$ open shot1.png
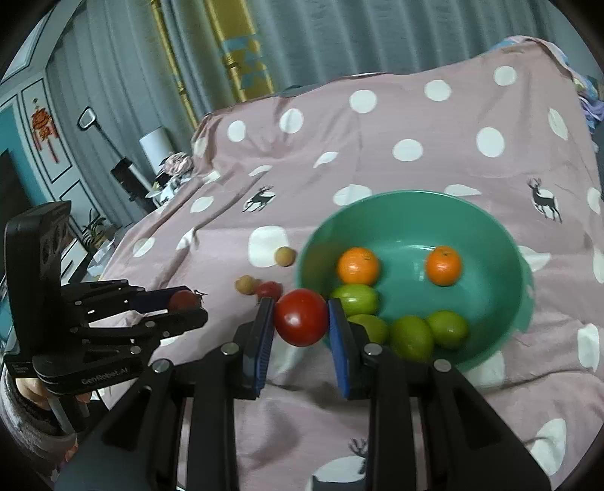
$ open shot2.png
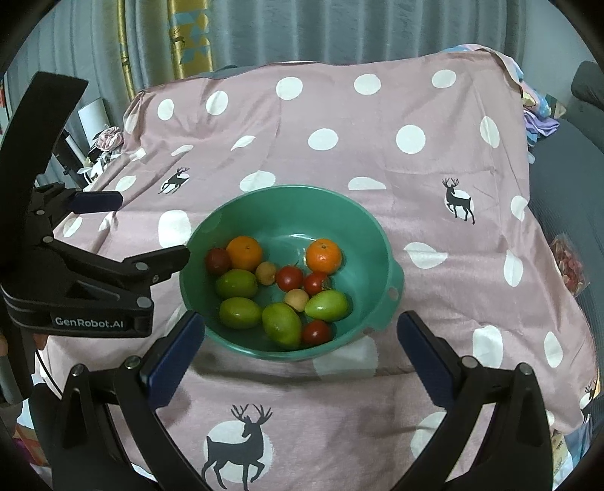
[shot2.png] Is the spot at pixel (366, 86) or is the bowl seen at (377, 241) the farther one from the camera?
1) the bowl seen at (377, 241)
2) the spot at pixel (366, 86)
2
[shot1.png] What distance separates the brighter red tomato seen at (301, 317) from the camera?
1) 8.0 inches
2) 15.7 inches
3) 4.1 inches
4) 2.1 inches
3
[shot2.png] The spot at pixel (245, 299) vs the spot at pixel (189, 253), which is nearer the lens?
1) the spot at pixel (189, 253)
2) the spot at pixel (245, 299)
1
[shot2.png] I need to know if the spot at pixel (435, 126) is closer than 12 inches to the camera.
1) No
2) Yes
1
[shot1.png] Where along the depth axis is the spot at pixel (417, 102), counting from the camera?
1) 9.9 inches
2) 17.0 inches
2
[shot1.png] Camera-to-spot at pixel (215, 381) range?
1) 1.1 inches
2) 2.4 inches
2
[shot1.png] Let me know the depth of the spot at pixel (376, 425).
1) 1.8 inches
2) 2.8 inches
1
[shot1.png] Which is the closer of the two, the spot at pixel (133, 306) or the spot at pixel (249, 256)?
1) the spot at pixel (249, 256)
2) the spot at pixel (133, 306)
2
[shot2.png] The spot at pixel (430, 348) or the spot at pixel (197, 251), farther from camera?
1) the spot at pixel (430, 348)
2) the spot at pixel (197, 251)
2
